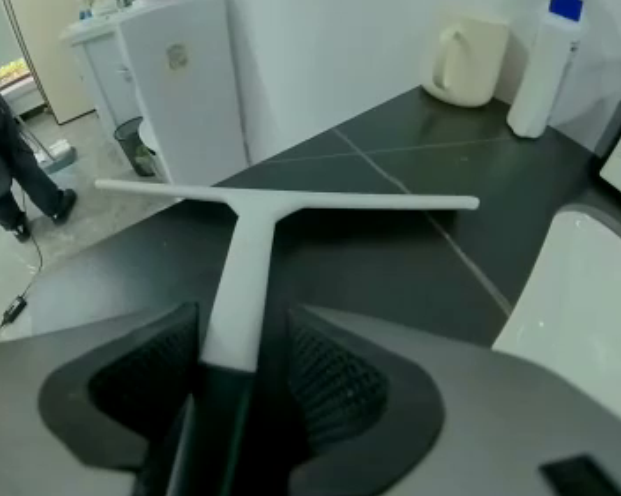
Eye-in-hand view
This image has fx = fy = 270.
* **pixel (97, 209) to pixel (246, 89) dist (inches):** 45
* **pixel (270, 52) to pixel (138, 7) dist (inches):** 14
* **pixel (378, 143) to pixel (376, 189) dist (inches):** 2
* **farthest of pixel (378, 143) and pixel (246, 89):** pixel (246, 89)
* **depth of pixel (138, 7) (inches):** 14
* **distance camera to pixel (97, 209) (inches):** 45
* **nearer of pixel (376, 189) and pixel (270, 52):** pixel (376, 189)
